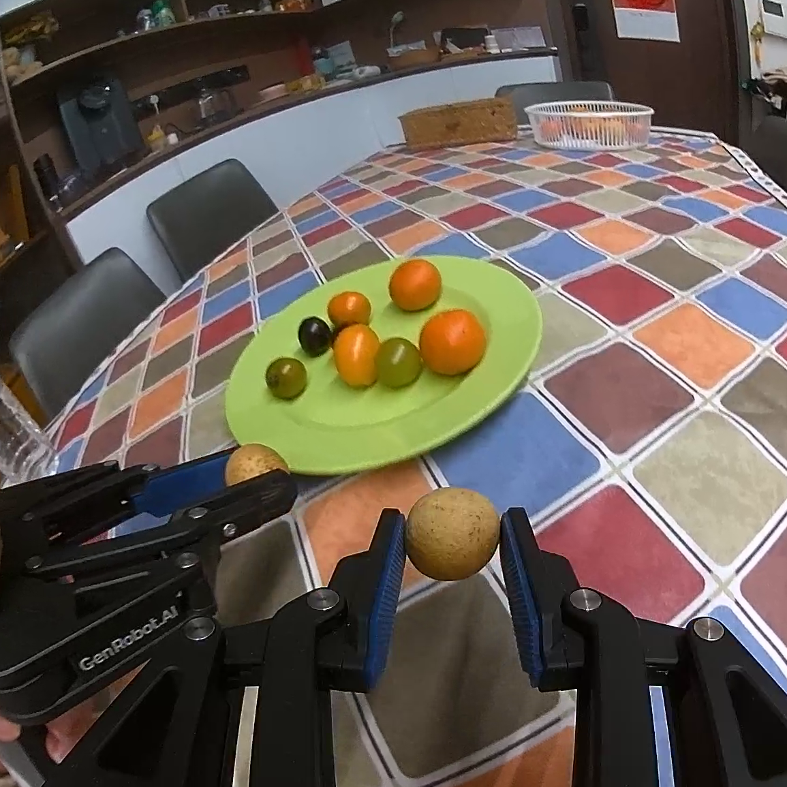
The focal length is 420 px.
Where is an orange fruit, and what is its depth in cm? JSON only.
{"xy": [452, 338], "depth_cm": 23.2}
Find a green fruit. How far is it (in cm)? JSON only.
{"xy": [398, 363], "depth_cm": 24.1}
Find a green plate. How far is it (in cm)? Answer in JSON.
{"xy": [338, 427], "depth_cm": 23.9}
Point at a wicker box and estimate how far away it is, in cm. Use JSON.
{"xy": [474, 120], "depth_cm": 76.4}
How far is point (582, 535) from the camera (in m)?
0.17
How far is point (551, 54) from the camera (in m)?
1.33
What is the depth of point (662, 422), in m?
0.20
